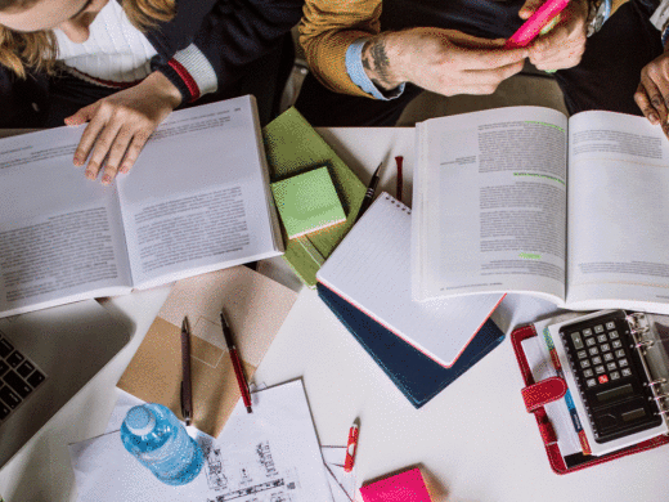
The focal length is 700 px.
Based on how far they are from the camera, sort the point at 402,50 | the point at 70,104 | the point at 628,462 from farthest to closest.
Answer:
the point at 70,104 > the point at 402,50 > the point at 628,462

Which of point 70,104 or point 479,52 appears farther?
point 70,104

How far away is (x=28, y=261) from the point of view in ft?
3.63

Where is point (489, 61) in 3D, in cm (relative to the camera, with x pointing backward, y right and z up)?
(-104, 24, 29)

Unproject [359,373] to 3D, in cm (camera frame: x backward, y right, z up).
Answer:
(-105, 4, -18)

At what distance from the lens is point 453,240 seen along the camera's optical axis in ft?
3.25

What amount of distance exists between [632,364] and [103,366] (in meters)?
0.77

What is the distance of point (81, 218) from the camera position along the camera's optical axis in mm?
1111

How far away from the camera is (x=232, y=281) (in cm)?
110

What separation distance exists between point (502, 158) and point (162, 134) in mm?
527

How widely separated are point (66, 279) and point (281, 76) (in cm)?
58

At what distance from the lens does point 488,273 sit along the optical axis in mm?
957

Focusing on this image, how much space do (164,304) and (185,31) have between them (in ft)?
1.52

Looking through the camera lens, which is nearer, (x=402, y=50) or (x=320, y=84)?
(x=402, y=50)

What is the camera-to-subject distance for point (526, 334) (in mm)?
1018

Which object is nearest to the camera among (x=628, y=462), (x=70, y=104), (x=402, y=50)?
(x=628, y=462)

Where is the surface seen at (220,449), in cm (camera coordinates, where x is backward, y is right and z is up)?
(-104, -16, -28)

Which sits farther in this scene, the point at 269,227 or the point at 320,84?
the point at 320,84

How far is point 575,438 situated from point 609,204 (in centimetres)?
34

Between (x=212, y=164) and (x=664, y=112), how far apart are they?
70 cm

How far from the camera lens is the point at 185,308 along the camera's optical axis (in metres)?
1.11

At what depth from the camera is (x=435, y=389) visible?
101 centimetres

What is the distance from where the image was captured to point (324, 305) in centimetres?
108
